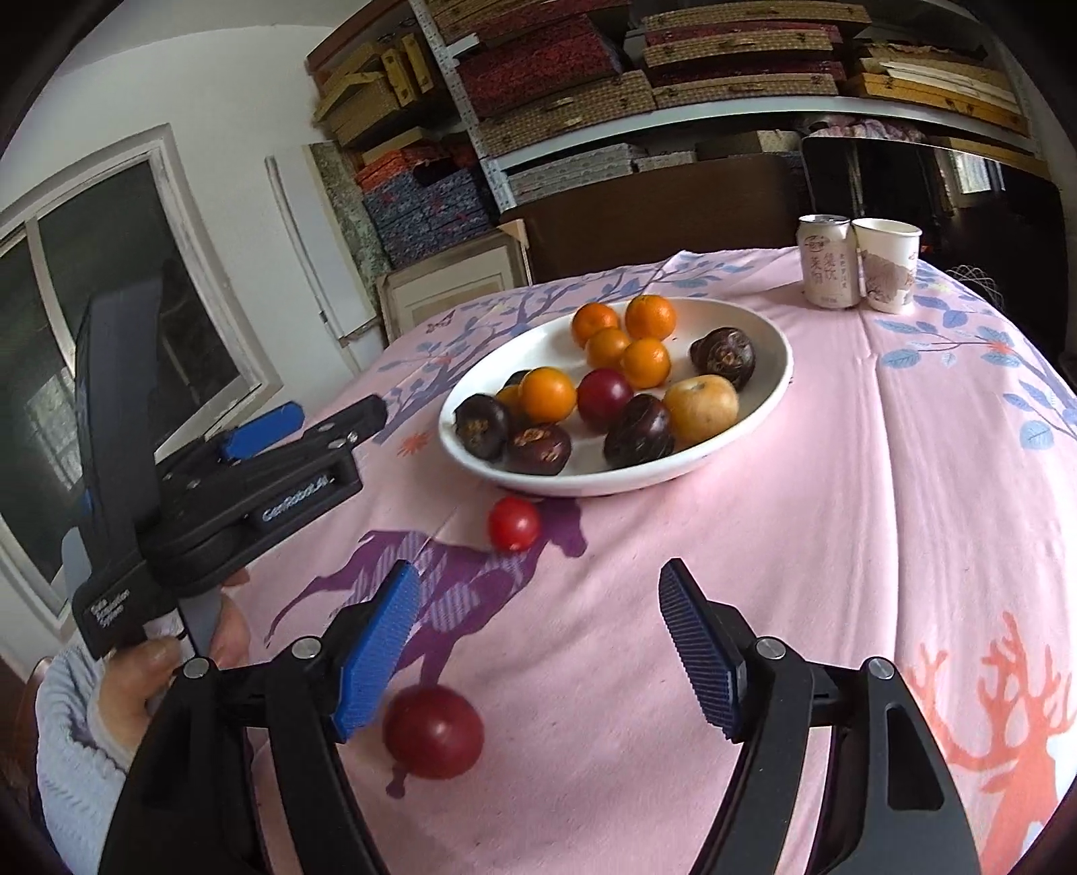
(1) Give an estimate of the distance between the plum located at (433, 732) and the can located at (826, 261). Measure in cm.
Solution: about 44.5 centimetres
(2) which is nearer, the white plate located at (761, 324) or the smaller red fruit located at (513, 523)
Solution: the smaller red fruit
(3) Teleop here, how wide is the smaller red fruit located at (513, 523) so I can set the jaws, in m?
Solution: about 0.028 metres
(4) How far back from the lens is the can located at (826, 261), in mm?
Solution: about 286 millimetres
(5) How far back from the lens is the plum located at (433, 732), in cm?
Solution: about 11.9 centimetres
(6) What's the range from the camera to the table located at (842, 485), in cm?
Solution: about 17.2 centimetres
